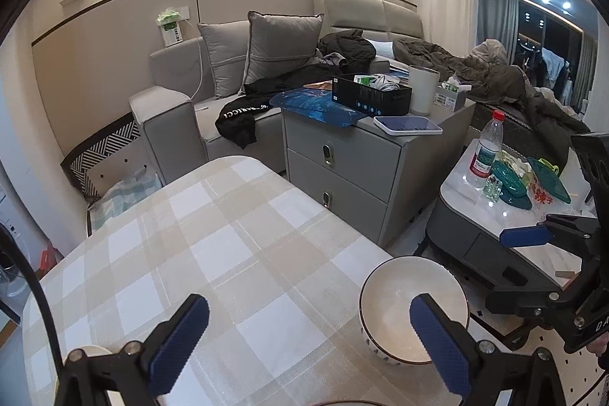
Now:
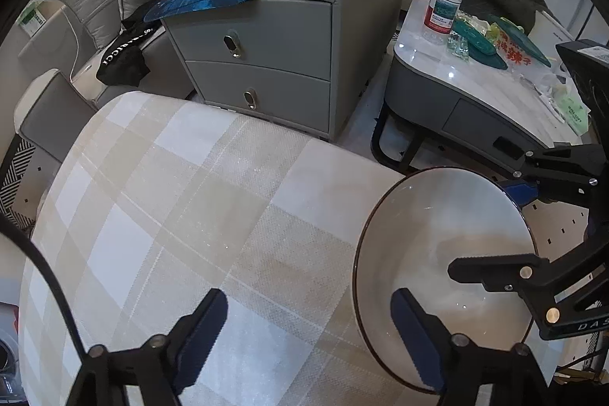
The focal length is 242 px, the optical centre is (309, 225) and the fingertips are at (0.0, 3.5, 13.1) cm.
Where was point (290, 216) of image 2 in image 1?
[341, 272]
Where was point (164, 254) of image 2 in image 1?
[257, 264]
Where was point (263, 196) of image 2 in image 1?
[329, 257]
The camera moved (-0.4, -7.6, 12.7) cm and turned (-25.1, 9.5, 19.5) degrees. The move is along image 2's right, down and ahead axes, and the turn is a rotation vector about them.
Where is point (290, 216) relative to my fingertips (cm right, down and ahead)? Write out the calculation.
In image 1: (341, 272)
Lens distortion: small
Corrected for the turn = (341, 272) rotated by (25.1, -9.5, -19.5) degrees = (297, 159)
Disparity in y = 159 - 216 = -57 px
Pixels from centre = 159 - 225 = -66 px
Depth = (focal length × move down - pixels from centre × move ahead) / disparity = (242 × (-7.6) - (-66) × 12.7) / (-57) = (-1839.2 - (-838.2)) / (-57) = -1001 / (-57) = 17.6 cm
Right of the camera = (x - centre x) × depth / focal length = (290 - 309) × 17.6 / 242 = -1.4 cm
Down from the camera = (y - centre y) × depth / focal length = (216 - 225) × 17.6 / 242 = -0.7 cm
Offset = (right, down, depth) - fingertips = (-1.4, -0.7, 17.6) - (0.0, 3.5, 13.1) = (-1.4, -4.2, 4.5) cm
Between the fingers? no
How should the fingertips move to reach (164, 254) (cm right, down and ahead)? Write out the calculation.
In image 1: (257, 264)
Lens distortion: large, but it has little effect on this depth
Corrected for the turn = (257, 264) rotated by (25.1, -9.5, -19.5) degrees = (211, 181)
Disparity in y = 181 - 254 = -73 px
Pixels from centre = 181 - 225 = -44 px
Depth = (focal length × move down - pixels from centre × move ahead) / disparity = (242 × (-7.6) - (-44) × 12.7) / (-73) = (-1839.2 - (-558.8)) / (-73) = -1280.4 / (-73) = 17.5 cm
Right of the camera ≈ -12.2 cm
Down from the camera ≈ 2.4 cm
Offset = (right, down, depth) - fingertips = (-12.2, 2.4, 17.5) - (0.0, 3.5, 13.1) = (-12.2, -1.1, 4.4) cm
Between the fingers? no
